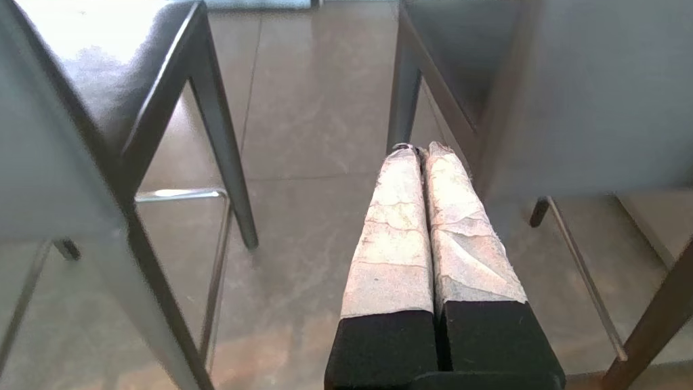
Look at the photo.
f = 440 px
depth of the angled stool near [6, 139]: 30 cm.
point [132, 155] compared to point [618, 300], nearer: Point [132, 155].
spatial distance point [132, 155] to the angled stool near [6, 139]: 11 cm.
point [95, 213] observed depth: 36 cm.
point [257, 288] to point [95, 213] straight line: 65 cm.
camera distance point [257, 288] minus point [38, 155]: 67 cm.
